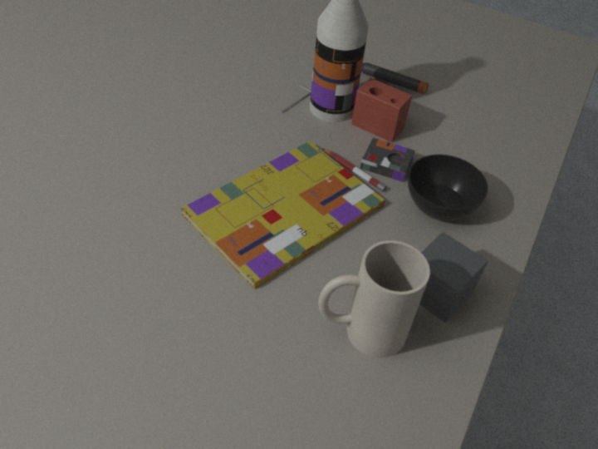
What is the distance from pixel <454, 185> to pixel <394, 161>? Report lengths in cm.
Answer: 8.7
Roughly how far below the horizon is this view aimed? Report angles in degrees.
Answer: 48
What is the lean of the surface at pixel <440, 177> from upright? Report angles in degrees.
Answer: 34
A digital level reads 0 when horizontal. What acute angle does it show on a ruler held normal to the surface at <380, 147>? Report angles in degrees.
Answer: 90
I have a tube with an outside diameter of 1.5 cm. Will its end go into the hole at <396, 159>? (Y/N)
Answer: Y
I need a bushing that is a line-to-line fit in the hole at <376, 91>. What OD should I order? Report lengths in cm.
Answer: 2.0
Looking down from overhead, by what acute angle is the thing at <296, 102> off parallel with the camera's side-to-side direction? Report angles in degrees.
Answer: 50
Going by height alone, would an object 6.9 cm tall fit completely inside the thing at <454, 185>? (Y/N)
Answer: N
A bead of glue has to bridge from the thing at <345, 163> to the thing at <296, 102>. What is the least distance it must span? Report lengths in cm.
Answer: 10.0
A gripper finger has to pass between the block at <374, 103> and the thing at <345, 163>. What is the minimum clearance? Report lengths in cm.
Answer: 7.6
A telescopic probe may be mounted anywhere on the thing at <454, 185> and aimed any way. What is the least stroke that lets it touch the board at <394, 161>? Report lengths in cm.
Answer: 1.5
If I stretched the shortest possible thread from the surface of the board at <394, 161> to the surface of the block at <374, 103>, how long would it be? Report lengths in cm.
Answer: 2.3
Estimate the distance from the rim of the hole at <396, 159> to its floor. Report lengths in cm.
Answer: 0.5
